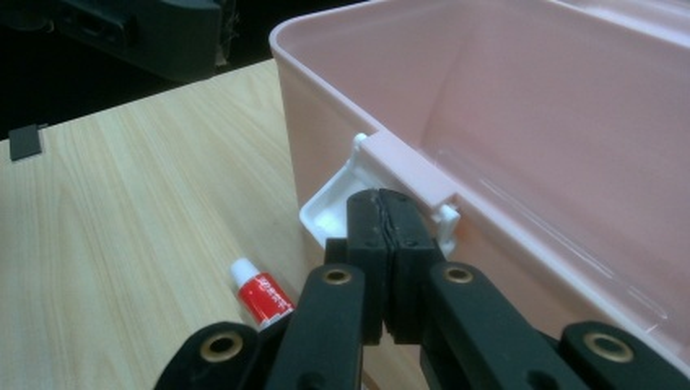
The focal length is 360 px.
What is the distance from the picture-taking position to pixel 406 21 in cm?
20.8

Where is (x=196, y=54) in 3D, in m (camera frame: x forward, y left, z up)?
(0.088, 0.037, 0.035)

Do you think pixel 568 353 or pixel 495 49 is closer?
pixel 568 353

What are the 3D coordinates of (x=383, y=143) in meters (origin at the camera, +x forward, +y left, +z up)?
(0.107, -0.012, 0.015)

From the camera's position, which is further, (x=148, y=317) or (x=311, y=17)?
(x=148, y=317)

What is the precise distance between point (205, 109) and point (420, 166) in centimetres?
29.0

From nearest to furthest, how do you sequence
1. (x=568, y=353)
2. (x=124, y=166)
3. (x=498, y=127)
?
(x=568, y=353) → (x=498, y=127) → (x=124, y=166)

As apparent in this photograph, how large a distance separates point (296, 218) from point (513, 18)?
18.8cm

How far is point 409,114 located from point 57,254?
0.840 feet

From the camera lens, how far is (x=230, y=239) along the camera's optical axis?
236 mm

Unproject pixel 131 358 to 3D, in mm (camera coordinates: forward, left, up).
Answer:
(185, 112, -86)

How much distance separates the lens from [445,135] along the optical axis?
28.9 centimetres

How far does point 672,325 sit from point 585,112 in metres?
0.130

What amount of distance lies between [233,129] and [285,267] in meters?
0.153

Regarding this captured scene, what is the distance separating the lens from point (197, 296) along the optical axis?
208 mm

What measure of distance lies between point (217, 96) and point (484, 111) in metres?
0.248

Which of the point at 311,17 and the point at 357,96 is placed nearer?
the point at 311,17

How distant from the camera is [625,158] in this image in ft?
0.646

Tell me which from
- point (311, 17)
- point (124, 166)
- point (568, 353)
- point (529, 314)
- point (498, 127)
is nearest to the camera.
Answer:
point (568, 353)

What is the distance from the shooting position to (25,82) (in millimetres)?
345

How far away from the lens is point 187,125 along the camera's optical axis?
31.6cm

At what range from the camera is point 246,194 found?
0.863 ft

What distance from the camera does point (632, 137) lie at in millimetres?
190
